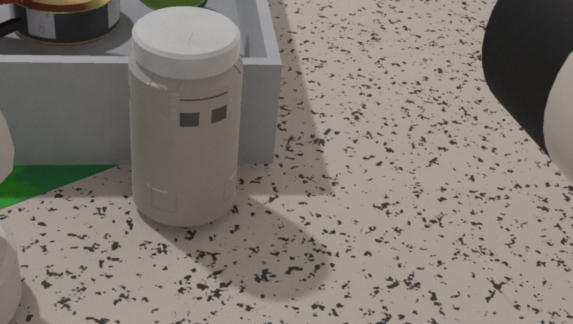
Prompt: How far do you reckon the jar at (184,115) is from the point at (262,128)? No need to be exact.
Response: 102 mm.

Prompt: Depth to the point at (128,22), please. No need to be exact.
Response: 690 mm.

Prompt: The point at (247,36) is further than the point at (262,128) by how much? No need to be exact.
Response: 96 mm.

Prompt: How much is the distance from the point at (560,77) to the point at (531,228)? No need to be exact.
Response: 301 mm.

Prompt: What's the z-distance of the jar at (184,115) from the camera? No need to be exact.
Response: 447 mm.

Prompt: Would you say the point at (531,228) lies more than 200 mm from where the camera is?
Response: Yes.

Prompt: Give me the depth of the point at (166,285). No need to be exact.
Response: 462 mm.

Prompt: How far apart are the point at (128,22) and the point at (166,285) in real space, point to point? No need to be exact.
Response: 297 mm.

